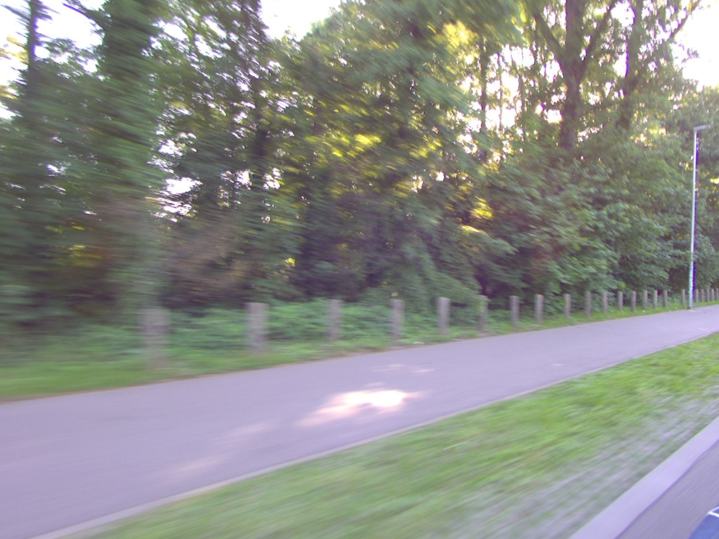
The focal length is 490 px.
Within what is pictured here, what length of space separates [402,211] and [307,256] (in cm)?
399

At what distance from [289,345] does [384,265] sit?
5.40 m

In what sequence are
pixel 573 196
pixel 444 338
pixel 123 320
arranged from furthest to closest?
pixel 573 196
pixel 444 338
pixel 123 320

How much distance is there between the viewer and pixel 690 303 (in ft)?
87.5

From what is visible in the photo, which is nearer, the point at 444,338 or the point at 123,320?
the point at 123,320

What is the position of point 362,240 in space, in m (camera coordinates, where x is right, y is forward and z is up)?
(0.09, 14.63, 0.83)

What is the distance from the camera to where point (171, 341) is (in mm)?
7756

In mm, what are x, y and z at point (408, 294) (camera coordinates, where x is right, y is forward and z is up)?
(1279, 12812, -638)

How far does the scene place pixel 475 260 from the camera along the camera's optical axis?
1682cm

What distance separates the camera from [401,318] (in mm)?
11379

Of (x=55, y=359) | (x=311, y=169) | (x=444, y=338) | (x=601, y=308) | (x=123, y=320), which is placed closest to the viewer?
(x=55, y=359)

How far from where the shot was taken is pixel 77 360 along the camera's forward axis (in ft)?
21.4

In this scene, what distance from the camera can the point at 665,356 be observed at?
9.37 m

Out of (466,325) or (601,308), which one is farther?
(601,308)

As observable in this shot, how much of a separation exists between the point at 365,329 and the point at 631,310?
14.1 meters

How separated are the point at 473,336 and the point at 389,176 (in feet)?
17.2

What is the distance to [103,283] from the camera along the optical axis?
8.46 m

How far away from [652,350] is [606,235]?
9983 millimetres

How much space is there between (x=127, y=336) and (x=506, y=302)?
1241cm

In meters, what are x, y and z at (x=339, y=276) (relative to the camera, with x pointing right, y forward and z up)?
(-0.57, 13.53, -0.19)

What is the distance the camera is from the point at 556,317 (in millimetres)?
15599

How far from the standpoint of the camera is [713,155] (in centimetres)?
3105
